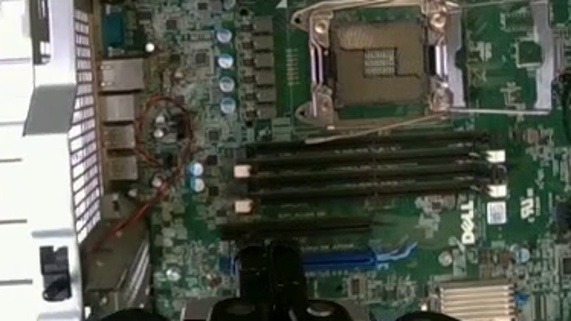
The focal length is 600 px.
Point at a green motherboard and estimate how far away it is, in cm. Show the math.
Position in the image: (469, 204)
Edges: (143, 147), (561, 135)
Span in pixels = √((561 - 143)² + (147 - 135)²) = 418 px
Actual span ≈ 25.2 cm
Distance = focal length × actual span / span in pixels = 600 × 25.2 / 418 = 36.2 cm
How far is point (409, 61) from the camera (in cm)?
35.7
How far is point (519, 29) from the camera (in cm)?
35.8
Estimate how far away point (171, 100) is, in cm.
35.6
